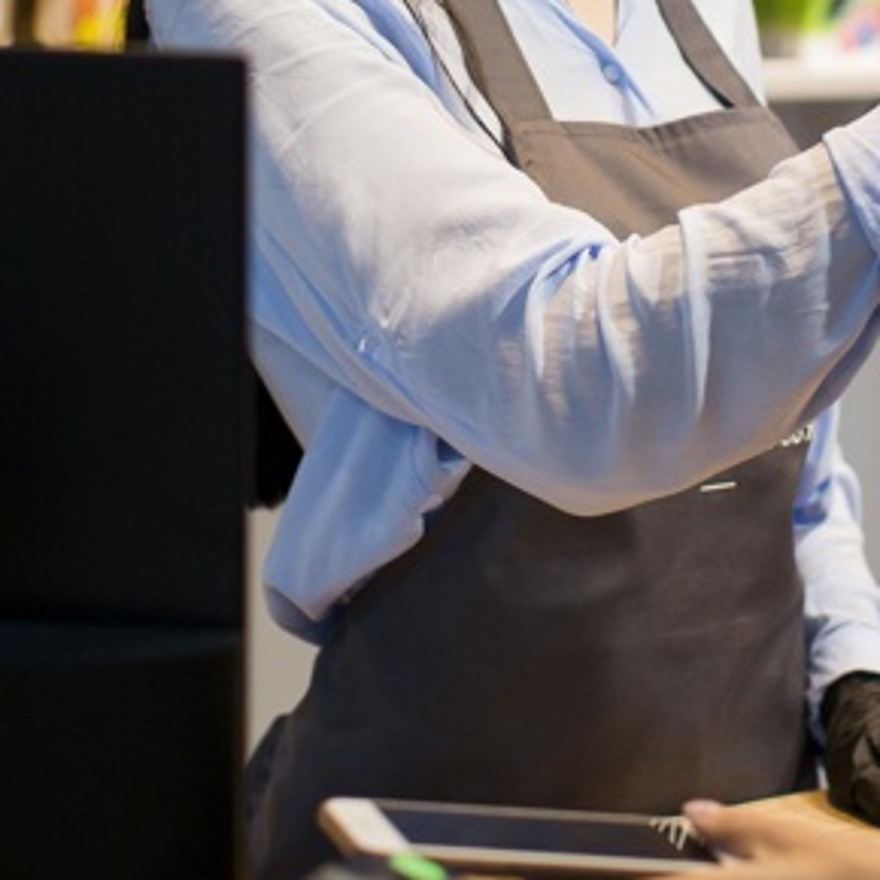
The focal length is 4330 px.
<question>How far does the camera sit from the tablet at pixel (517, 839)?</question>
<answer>181.5 cm</answer>
